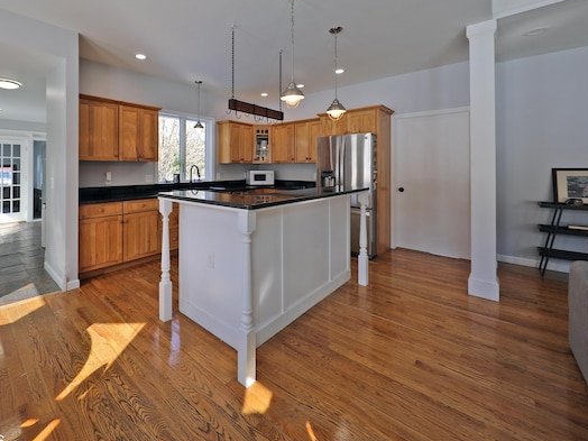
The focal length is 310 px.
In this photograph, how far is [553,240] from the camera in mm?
3964

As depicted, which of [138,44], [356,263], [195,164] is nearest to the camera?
[138,44]

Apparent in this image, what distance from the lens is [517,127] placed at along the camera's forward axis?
13.8 feet

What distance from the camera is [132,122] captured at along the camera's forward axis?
4212 millimetres

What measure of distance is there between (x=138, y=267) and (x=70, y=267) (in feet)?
3.03

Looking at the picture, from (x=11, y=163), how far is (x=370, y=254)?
28.0 ft

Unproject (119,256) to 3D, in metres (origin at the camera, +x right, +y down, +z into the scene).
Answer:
(-2.28, 0.47, 3.91)

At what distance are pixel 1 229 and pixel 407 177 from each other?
839 cm

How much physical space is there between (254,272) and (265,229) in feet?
1.05

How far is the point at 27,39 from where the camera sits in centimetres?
289

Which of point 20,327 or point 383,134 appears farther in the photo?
point 383,134

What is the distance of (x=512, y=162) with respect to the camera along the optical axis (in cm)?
427

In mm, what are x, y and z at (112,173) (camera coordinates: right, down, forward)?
(-2661, -689, 4408)

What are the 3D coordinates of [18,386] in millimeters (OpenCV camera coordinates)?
(-1641, 987, 1752)

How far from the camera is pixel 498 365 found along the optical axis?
6.97 ft

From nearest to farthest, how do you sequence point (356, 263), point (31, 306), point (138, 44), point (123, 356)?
point (123, 356) < point (31, 306) < point (138, 44) < point (356, 263)

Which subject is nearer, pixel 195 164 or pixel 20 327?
pixel 20 327

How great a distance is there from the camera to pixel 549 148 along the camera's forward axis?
4.05 meters

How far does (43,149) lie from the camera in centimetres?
775

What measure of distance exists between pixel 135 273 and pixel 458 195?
4646mm

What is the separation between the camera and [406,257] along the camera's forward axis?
4729 mm

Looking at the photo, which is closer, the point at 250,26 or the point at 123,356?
the point at 123,356

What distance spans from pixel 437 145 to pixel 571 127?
1.47 meters
